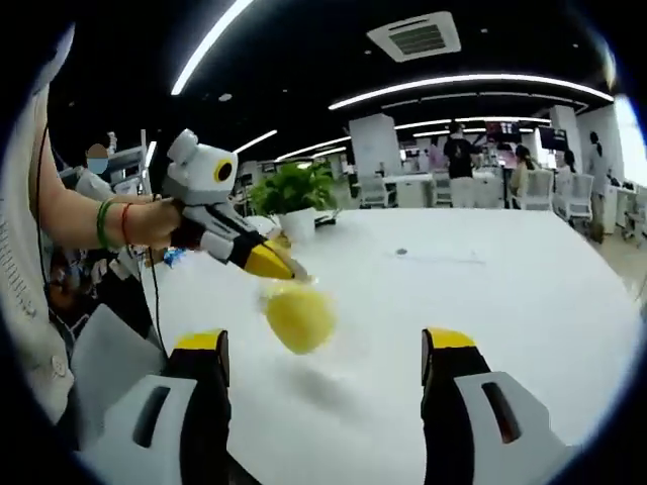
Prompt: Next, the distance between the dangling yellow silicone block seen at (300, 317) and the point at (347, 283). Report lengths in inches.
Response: Roughly 11.3 inches in a straight line.

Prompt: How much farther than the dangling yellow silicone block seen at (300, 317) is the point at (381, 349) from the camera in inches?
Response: Around 2.6 inches, I think.

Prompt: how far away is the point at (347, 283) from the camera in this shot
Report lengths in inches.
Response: That's 19.1 inches.

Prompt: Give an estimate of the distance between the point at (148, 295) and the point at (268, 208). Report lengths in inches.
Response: It's about 23.9 inches.

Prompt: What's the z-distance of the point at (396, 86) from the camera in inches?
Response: Close to 121.2 inches.

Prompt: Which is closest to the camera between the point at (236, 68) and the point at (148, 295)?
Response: The point at (148, 295) is closest.

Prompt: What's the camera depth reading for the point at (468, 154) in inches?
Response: Somewhere near 84.0 inches.

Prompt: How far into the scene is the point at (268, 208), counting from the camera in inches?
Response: 33.2 inches.

